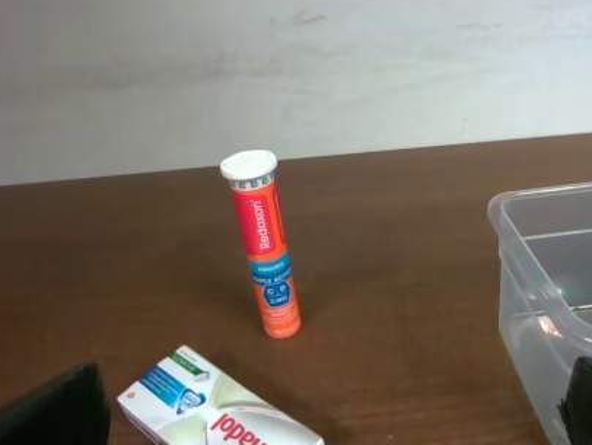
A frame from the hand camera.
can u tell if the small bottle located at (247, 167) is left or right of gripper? Left
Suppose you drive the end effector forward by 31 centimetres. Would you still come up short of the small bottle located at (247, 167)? No
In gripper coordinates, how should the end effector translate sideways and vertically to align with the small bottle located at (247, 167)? 5.4 centimetres to the left, 2.3 centimetres down
